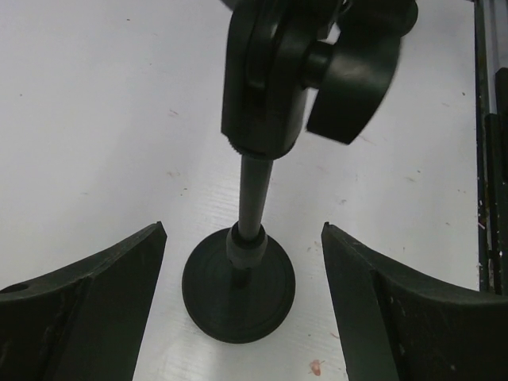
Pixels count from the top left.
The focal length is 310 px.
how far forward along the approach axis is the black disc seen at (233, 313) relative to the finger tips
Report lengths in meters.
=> Close to 0.019 meters.
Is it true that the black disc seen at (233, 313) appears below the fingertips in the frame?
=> Yes.
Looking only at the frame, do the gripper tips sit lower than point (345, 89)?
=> Yes.
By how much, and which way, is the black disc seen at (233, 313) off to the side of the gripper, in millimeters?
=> Maybe 15 millimeters left.
